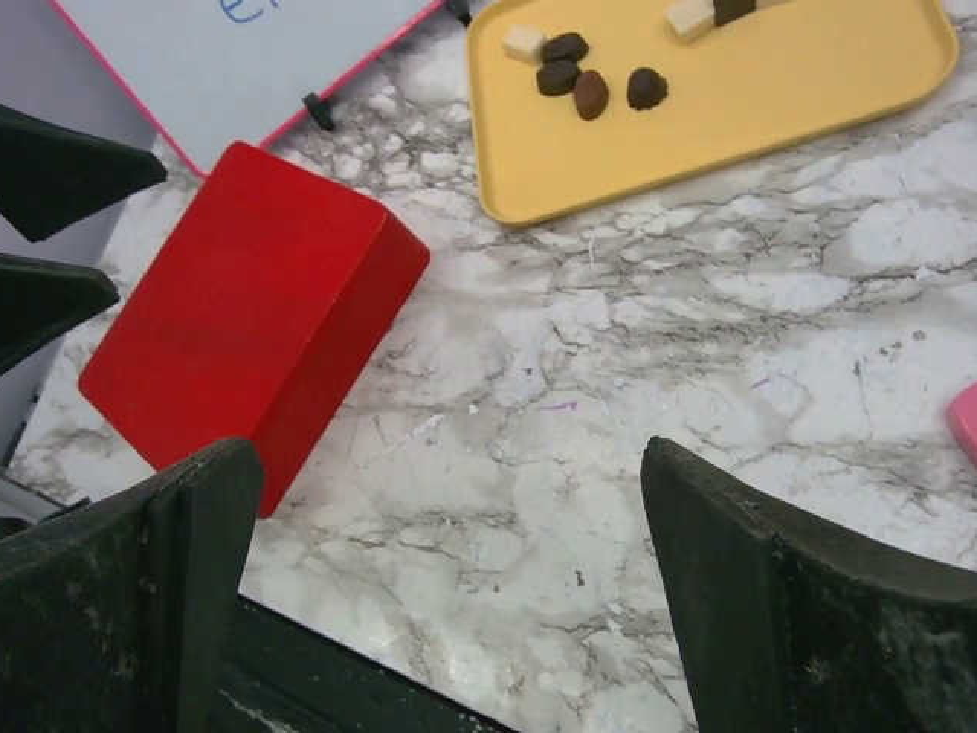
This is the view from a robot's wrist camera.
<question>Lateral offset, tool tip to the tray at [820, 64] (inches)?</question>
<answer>The sideways correction needed to align the end effector with the tray at [820, 64] is 9.1 in to the right.</answer>
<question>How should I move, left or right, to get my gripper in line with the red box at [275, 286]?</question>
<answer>The lateral correction needed for the red box at [275, 286] is to the left.</answer>
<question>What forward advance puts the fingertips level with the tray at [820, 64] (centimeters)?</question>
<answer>In the gripper's forward direction, the gap from the tips to the tray at [820, 64] measures 34.1 cm.</answer>
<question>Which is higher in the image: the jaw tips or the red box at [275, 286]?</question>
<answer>In the image, the red box at [275, 286] appears higher than the jaw tips.</answer>
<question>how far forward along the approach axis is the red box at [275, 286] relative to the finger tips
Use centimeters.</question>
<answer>Projected onto the approach axis, the distance from the fingertips to the red box at [275, 286] comes to 27.5 cm.</answer>
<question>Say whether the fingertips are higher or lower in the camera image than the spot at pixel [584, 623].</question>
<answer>In the camera image, the fingertips appear higher than the spot at pixel [584, 623].</answer>
